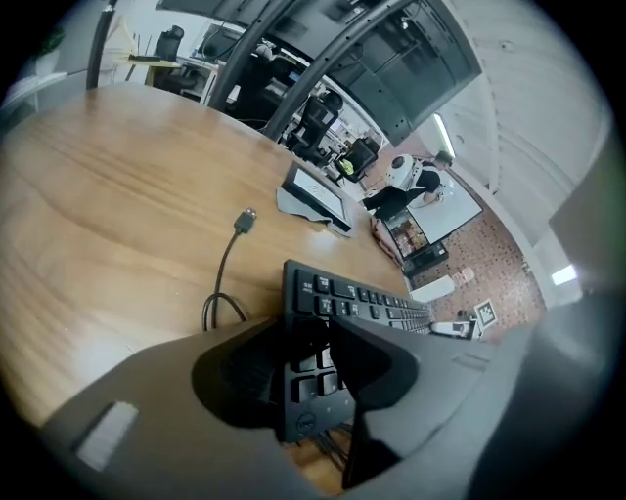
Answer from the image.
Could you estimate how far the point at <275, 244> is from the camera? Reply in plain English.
That's 16 centimeters.
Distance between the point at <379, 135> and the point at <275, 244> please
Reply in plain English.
Around 370 centimeters.
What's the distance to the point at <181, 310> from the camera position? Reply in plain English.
Close to 8 centimeters.
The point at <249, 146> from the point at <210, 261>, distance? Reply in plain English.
~25 centimeters
